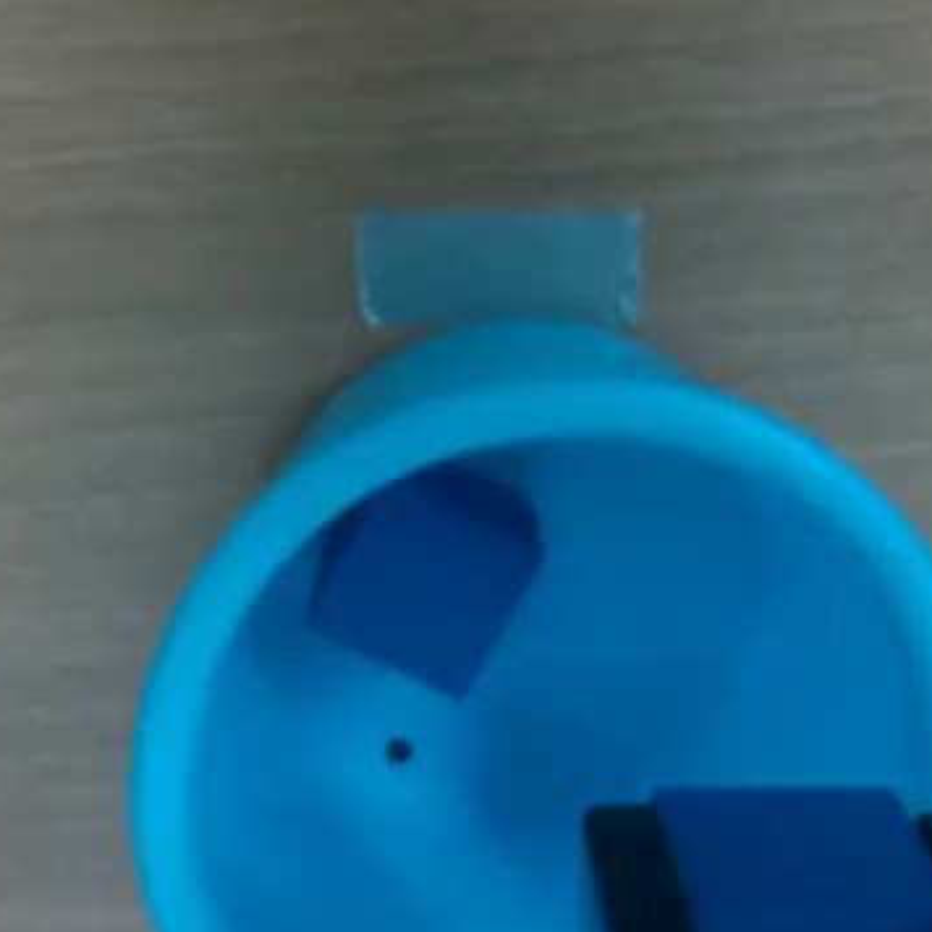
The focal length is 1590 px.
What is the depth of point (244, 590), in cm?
17.8
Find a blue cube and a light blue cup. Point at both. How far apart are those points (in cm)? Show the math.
Blue cube: at (430, 564), depth ≈ 22.1 cm
Light blue cup: at (734, 621), depth ≈ 25.1 cm
Difference across the image ≈ 4.9 cm
Depth difference = 25.1 - 22.1 = 3.0 cm
Straight-line distance = √(difference across the image² + depth difference²) = √(4.9² + 3.0²) = 5.7 cm
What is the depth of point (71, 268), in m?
0.24
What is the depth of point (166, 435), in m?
0.25
